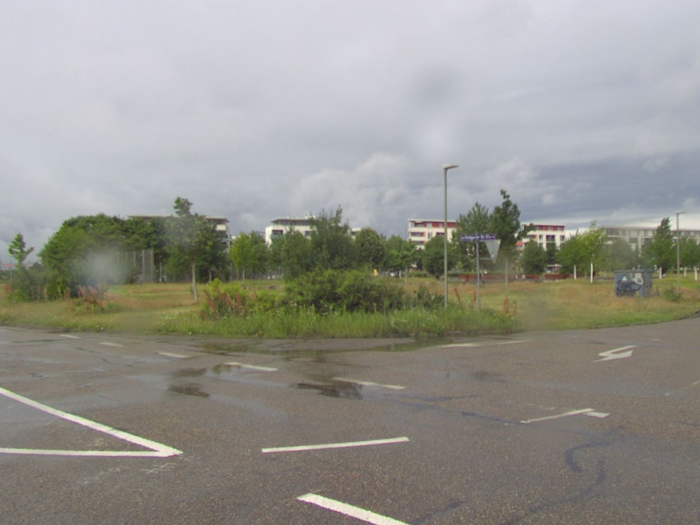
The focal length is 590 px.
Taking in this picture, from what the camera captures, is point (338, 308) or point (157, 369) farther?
point (338, 308)

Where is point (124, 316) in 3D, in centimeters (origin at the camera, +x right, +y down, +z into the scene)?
(-976, 229, 2654)

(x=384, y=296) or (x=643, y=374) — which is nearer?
(x=643, y=374)

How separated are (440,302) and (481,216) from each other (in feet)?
103

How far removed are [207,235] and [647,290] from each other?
24.5 m

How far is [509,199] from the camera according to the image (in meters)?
37.9

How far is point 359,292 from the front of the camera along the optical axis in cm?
1986

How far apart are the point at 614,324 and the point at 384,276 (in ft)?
28.5

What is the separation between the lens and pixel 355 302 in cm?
1938

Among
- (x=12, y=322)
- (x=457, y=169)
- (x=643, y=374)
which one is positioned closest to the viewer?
(x=643, y=374)

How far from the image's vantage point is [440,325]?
18.0 meters

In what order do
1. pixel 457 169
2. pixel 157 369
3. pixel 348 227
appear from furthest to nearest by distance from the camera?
pixel 348 227 > pixel 457 169 > pixel 157 369

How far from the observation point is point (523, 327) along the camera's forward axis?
726 inches

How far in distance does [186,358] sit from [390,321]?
268 inches

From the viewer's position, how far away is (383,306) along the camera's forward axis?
1943 cm

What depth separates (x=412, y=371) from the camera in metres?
10.6

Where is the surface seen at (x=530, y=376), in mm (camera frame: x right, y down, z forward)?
(3017, 1843, 9708)

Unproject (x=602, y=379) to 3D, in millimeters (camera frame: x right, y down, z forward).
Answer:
(3986, 1786, 9093)

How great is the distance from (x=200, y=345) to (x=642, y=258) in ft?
234

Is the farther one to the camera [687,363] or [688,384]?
[687,363]

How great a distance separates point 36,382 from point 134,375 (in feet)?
4.90

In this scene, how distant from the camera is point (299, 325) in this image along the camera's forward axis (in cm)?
1799

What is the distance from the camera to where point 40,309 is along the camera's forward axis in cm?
2997
